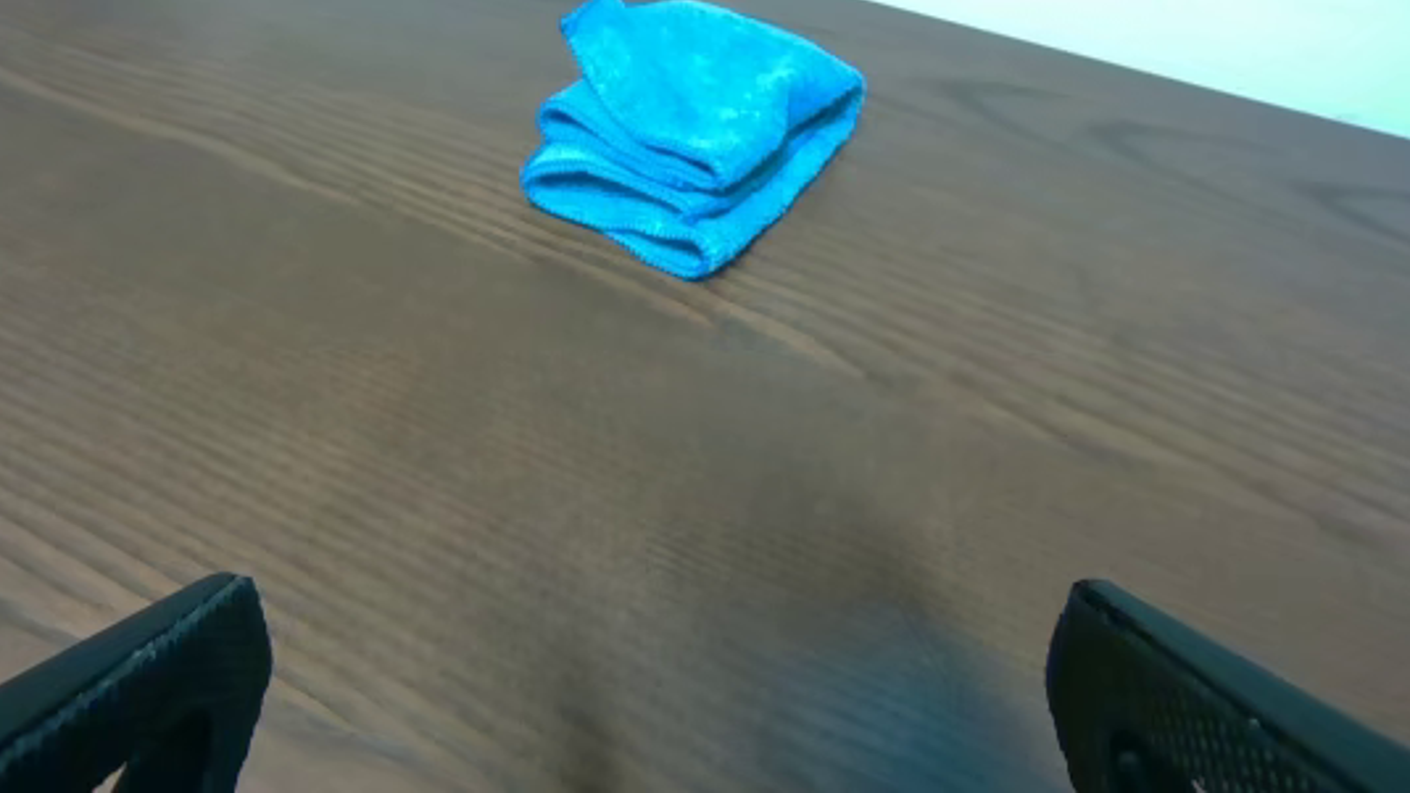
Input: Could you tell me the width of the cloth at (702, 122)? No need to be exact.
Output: 11 centimetres.
